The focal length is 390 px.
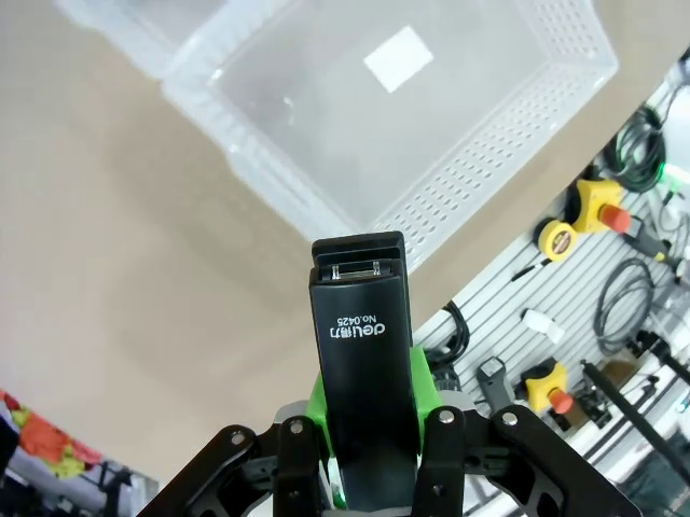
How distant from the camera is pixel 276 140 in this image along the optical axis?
294 mm

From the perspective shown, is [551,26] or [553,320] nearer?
[551,26]

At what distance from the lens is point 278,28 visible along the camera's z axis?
25.7 cm

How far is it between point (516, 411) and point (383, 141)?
25.9 cm

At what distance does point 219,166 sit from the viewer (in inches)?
11.65

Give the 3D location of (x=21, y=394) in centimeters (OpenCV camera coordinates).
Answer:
(-39.3, 15.7, 33.6)

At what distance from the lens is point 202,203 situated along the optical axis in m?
0.30

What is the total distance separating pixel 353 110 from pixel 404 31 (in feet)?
0.26

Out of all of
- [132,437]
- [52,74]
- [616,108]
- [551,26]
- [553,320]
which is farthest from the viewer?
[553,320]

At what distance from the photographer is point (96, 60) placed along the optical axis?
0.23 m

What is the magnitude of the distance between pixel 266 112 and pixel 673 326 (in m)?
0.96

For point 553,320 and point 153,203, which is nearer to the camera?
point 153,203

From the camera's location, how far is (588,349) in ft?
2.35

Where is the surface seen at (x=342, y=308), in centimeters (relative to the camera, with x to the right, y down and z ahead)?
(-0.1, 1.2, 11.0)

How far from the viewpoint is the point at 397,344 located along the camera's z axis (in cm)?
11.1

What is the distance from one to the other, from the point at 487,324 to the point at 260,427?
39.5cm

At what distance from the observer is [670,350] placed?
0.65 meters
